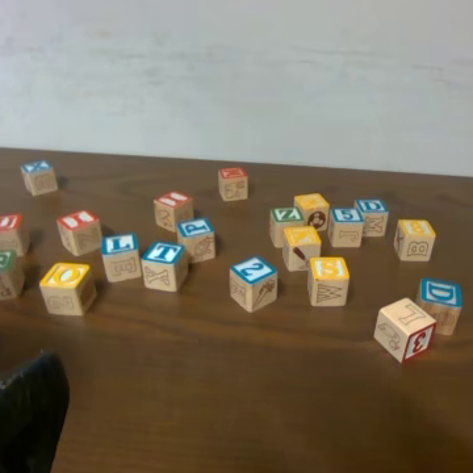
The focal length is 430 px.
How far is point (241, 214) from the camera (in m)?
0.485
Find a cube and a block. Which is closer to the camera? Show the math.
Cube: pixel (67, 284), depth ≈ 32.5 cm
Block: pixel (404, 333), depth ≈ 29.3 cm
Depths: 29.3 < 32.5
Closer to the camera: block
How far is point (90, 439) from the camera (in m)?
0.253
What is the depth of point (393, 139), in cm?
58.3
